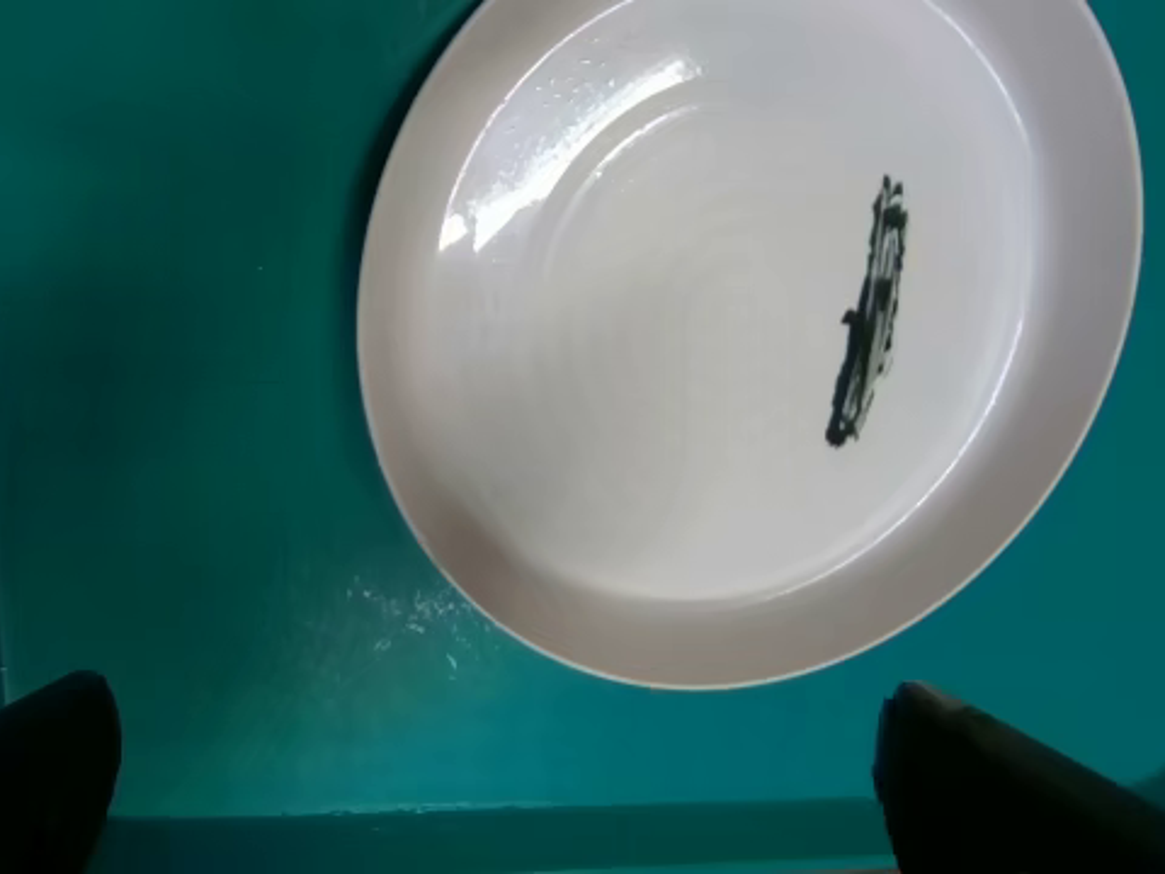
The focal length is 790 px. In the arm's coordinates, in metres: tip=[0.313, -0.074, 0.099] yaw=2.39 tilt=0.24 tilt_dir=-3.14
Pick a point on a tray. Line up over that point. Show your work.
Tray: pixel (120, 154)
Spot straight below the gripper: (424, 470)
Gap right in the picture ≈ -0.062 m
Gap up in the picture ≈ 0.068 m
Picture right, in the arm's axes = (cos(yaw), sin(yaw)) = (cos(2.39), sin(2.39)) = (-0.731, 0.683)
Picture up, in the arm's axes = (-sin(yaw), cos(yaw)) = (-0.683, -0.731)
Move = gap right × picture right + gap up × picture up = -0.062 × (-0.731, 0.683) + 0.068 × (-0.683, -0.731) = (-0.001, -0.092) m
Goal = tip + move = (0.313, -0.074) + (-0.001, -0.092) = (0.312, -0.166) m
Length of the move = √((-0.001)² + (-0.092)²) = 0.092 m
Lined up before moving (within 0.02 m)? 0.092 ≥ 0.02, so no
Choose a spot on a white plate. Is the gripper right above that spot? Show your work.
White plate: pixel (724, 440)
Spot straight below the gripper: (424, 470)
Gap right in the picture ≈ 0.076 m
Gap up in the picture ≈ 0.002 m
Picture right, in the arm's axes = (cos(yaw), sin(yaw)) = (cos(2.39), sin(2.39)) = (-0.731, 0.683)
Picture up, in the arm's axes = (-sin(yaw), cos(yaw)) = (-0.683, -0.731)
Move = gap right × picture right + gap up × picture up = 0.076 × (-0.731, 0.683) + 0.002 × (-0.683, -0.731) = (-0.057, 0.050) m
Goal = tip + move = (0.313, -0.074) + (-0.057, 0.050) = (0.256, -0.024) m
Length of the move = √((-0.057)² + 0.050²) = 0.076 m
Lined up (within 0.02 m)? 0.076 ≥ 0.02, so no
